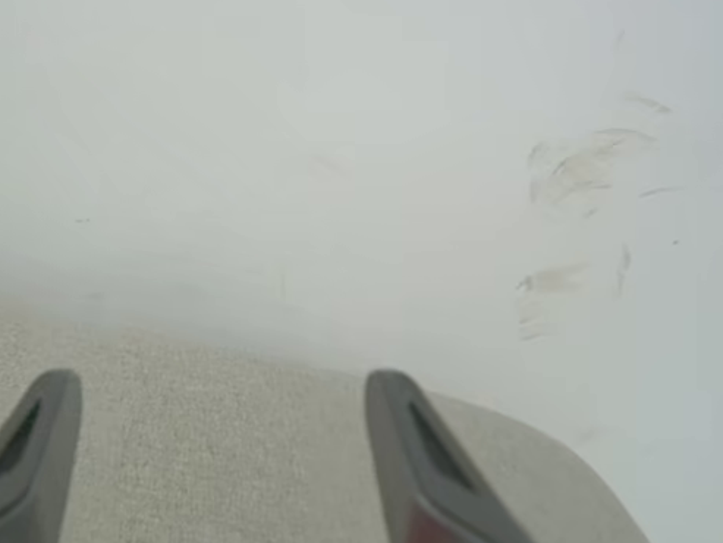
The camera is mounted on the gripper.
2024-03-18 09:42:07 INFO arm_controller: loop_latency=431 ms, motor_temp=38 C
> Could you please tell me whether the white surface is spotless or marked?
It is marked, with several scuffs and smudges towards the right.
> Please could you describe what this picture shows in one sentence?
Two grey gripper fingers are seen in front of a speckled beige-grey surface with a curved edge, with a scuffed white surface beyond it.
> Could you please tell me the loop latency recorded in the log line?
The recorded loop latency is 431 ms.
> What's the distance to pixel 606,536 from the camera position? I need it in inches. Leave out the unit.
15.1
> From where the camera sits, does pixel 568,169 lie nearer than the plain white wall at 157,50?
No.
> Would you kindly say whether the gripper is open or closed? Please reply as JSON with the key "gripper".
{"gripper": "open"}
